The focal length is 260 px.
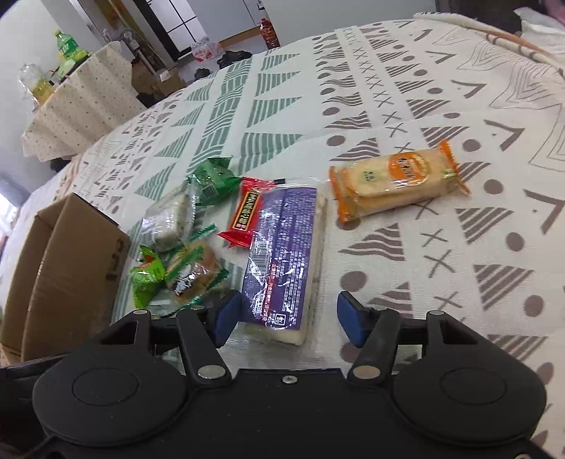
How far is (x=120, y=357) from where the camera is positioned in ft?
0.173

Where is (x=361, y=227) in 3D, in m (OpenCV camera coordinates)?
(0.049, -0.003, 0.177)

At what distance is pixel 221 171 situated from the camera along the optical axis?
22.8 centimetres

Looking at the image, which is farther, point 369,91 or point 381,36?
point 381,36

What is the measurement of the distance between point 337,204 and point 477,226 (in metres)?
0.103

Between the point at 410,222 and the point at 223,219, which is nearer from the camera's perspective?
the point at 410,222

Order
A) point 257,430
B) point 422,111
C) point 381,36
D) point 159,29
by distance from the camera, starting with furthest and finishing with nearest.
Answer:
1. point 159,29
2. point 381,36
3. point 422,111
4. point 257,430

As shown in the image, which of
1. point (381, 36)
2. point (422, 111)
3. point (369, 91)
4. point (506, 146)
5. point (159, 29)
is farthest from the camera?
point (159, 29)

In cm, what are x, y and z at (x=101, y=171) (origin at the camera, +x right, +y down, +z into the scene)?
(-41.6, -13.4, 46.4)

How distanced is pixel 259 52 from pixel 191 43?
1512mm

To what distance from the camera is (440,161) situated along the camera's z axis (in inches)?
6.14

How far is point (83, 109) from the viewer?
619 mm

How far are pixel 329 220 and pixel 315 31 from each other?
140.9 cm

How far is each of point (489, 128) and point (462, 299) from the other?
0.161m

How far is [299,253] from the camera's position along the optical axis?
0.468 ft

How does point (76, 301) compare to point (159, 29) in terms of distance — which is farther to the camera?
point (159, 29)

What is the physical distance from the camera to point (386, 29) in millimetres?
326

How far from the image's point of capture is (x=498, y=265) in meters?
0.124

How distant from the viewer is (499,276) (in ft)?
0.397

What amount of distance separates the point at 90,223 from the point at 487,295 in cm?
32.7

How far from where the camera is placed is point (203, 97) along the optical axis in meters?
0.416

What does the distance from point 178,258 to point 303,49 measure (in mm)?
401

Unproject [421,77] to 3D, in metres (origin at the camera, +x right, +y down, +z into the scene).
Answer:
(0.150, -0.177, 0.236)
